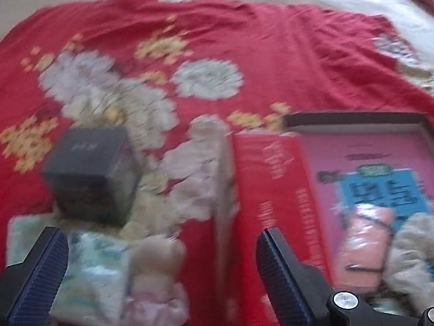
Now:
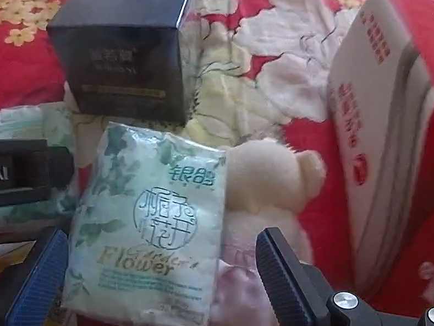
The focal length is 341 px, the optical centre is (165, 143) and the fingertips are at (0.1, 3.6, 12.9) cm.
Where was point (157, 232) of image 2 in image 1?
[91, 280]
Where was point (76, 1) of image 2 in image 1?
[56, 152]
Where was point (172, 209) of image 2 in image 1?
[99, 270]
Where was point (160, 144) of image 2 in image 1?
[95, 240]
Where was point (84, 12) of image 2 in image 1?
[60, 163]
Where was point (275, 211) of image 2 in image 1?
[157, 273]
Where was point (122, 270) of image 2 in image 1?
[75, 296]
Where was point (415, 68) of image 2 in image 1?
[230, 192]
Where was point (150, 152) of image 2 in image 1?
[90, 244]
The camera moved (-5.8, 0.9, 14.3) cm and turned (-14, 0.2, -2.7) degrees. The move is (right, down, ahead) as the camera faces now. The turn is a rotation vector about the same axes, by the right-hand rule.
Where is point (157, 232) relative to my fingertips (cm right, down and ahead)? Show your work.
Match in image 1: (91, 280)
Lens distortion: too large to triangulate
Depth by eye ≈ 11.8 cm
Right of the camera = (x - centre x) · depth / focal length = (157 - 165) · 11.8 / 341 = -0.3 cm
Down from the camera = (y - centre y) · depth / focal length = (232 - 143) · 11.8 / 341 = 3.1 cm
Offset = (right, down, depth) - fingertips = (-0.3, 3.1, 11.8) - (0.1, 3.6, 12.9) = (-0.4, -0.5, -1.1) cm
Between the fingers? yes
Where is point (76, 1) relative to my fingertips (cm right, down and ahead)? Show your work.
Match in image 1: (56, 152)
Lens distortion: too large to triangulate
Depth by eye ≈ 18.2 cm
Right of the camera ≈ -5.2 cm
Down from the camera ≈ -8.3 cm
Offset = (right, down, depth) - fingertips = (-5.2, -8.3, 18.2) - (0.1, 3.6, 12.9) = (-5.3, -11.9, 5.3) cm
Between the fingers? no
